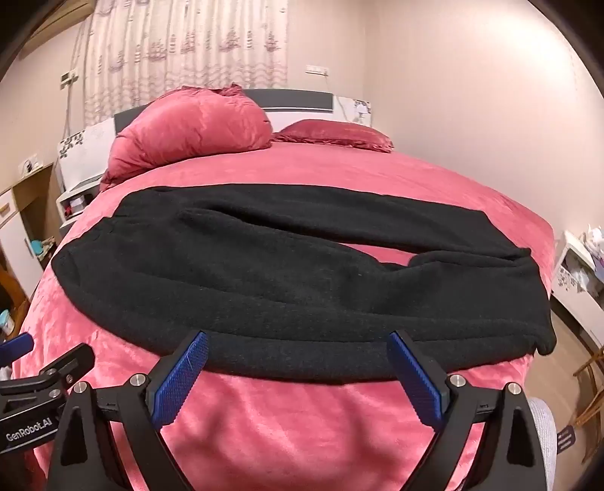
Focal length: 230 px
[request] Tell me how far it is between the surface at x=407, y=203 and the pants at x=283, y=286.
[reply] As the crow flies, the surface at x=407, y=203 to the pants at x=283, y=286 is 350 mm.
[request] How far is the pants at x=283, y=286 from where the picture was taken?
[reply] By my estimate, the pants at x=283, y=286 are 228 mm from the camera.
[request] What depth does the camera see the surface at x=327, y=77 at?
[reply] The surface at x=327, y=77 has a depth from the camera of 1693 mm.
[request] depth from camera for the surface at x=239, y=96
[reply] Measured from the camera, the surface at x=239, y=96 is 1160 mm away.
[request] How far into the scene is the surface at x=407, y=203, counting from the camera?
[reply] Relative to the camera, the surface at x=407, y=203 sits at a depth of 432 mm.
